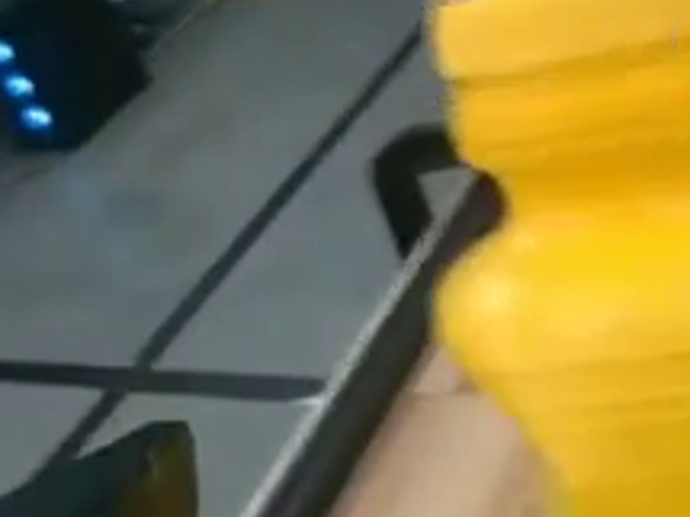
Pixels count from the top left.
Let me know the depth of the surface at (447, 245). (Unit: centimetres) 59.8 cm
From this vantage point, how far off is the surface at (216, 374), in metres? 2.237 m
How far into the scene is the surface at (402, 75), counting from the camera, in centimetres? 320.6 cm
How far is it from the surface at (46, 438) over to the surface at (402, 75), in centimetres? 154.7 cm
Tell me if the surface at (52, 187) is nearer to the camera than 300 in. yes
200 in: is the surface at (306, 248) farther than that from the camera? no
